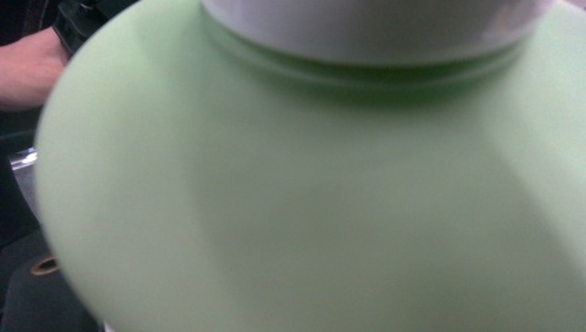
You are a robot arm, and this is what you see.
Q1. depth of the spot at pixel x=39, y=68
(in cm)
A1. about 25.5 centimetres

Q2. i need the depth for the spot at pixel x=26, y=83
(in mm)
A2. about 254 millimetres

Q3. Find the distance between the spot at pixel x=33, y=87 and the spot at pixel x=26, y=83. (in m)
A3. about 0.005 metres

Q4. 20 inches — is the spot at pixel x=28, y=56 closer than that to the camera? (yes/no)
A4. yes

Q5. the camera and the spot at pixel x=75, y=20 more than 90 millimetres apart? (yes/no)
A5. yes

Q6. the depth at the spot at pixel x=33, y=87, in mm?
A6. about 256 millimetres

